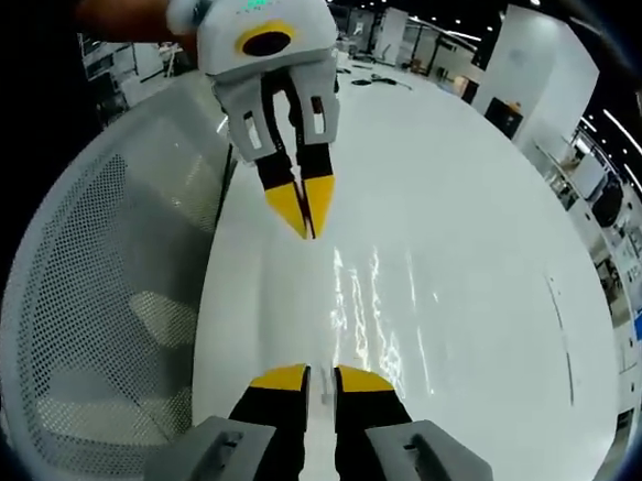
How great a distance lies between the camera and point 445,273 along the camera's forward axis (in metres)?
0.259

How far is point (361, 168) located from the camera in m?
0.357

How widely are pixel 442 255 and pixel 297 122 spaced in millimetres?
239

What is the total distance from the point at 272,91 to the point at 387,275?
209mm

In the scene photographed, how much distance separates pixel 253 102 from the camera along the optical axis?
0.130 meters

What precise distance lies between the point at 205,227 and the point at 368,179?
24.1cm

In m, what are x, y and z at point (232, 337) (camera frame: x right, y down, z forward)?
(-0.078, 0.085, 0.182)

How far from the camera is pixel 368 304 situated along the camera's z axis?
0.727ft

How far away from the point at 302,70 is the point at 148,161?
0.202 meters

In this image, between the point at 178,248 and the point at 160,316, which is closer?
the point at 160,316

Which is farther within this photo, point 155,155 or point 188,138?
point 188,138

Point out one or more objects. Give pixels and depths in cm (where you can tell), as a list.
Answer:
- bag [379,313]: 21.7 cm
- mesh chair [98,291]
- desk [494,225]: 34.4 cm

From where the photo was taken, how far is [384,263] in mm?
254

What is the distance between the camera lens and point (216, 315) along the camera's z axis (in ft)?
0.628

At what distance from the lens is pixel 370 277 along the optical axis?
9.46 inches

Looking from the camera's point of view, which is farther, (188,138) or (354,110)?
(354,110)

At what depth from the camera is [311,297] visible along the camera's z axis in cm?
21.7

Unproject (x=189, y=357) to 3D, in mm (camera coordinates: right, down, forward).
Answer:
(-123, 108, 173)
